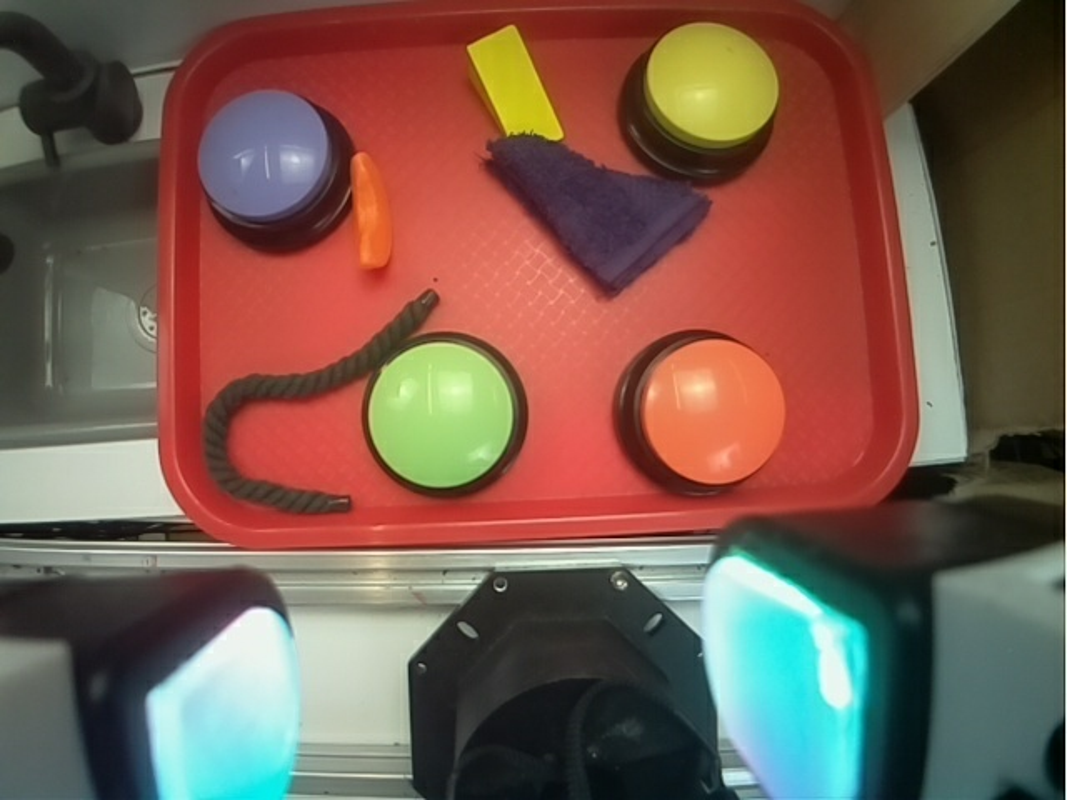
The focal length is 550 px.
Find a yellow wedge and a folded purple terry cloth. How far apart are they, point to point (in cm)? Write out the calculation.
Yellow wedge: pixel (512, 84), depth ≈ 29.4 cm
Folded purple terry cloth: pixel (604, 210), depth ≈ 28.6 cm
Difference in the image plane ≈ 8.8 cm
Depth difference = 29.4 - 28.6 = 0.8 cm
Straight-line distance = sqrt(difference in the image plane^2 + depth difference^2) = sqrt(8.8^2 + 0.8^2) = 8.8 cm
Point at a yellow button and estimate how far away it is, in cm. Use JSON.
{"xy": [711, 87], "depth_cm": 27.6}
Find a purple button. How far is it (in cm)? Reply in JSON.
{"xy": [267, 159], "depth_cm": 27.9}
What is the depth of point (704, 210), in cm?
29.4
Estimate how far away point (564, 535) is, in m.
0.297
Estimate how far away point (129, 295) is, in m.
0.309
